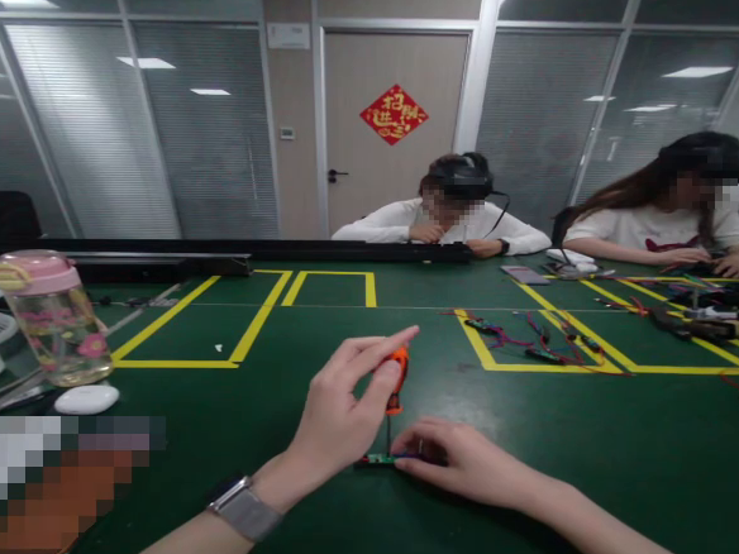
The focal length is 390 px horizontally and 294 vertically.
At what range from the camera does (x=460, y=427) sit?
0.333m

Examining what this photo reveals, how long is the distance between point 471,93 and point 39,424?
3219mm

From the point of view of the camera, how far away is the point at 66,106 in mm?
3123

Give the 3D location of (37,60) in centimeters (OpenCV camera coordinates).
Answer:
(-239.1, -204.7, 295.0)

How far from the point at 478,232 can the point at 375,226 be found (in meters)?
0.382

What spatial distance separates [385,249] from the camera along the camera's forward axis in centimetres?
121.9

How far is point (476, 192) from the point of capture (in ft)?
3.866

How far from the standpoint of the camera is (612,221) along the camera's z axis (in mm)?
1428

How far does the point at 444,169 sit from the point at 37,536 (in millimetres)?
1267

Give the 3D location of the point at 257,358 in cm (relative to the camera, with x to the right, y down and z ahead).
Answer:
(-16.6, 16.0, 55.8)

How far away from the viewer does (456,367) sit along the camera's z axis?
1.783 ft

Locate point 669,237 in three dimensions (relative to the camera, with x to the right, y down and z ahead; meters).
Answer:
(1.072, -0.181, 1.436)

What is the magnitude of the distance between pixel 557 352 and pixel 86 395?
2.137ft

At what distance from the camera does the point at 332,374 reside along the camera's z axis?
276 millimetres

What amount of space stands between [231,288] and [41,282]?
475 mm

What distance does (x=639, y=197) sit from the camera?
4.640 ft

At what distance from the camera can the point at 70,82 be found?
3.016m

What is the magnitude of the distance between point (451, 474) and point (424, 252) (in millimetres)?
978
